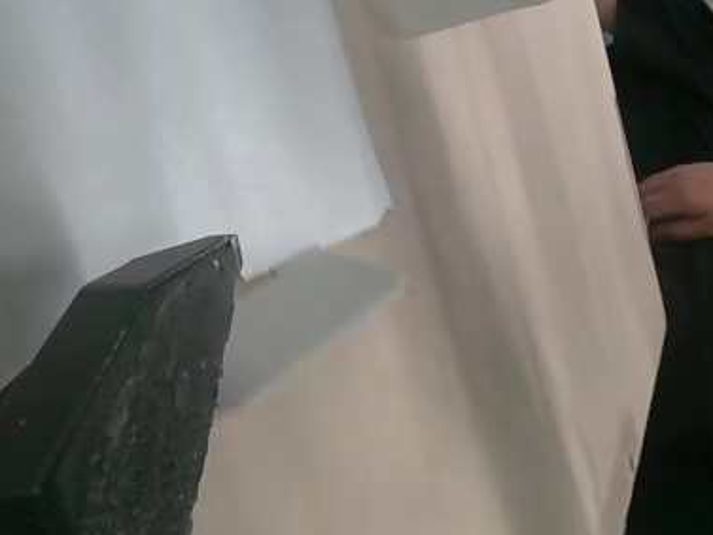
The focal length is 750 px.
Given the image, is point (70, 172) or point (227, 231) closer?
point (70, 172)

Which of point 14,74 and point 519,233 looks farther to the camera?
point 519,233

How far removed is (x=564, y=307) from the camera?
337 mm

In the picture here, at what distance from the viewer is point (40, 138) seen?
100mm

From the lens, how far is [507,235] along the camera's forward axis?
0.930ft

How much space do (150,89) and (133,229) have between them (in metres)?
0.024

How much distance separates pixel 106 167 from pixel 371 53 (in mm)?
111

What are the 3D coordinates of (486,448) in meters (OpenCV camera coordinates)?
(0.040, 0.055, 0.228)

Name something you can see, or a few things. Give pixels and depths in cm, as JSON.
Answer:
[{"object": "box wall", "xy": [74, 40], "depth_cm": 10.8}]

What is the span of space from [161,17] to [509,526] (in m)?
0.180

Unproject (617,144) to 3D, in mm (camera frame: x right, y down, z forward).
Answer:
(269, -127, 734)

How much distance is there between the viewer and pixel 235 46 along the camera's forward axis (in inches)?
5.62

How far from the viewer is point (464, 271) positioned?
0.785ft

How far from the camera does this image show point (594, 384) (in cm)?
36.1

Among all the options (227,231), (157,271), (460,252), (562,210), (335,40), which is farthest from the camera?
(562,210)

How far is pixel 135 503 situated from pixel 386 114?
151 millimetres

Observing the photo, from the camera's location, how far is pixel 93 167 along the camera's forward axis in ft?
0.352

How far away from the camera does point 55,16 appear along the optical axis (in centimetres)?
10.6
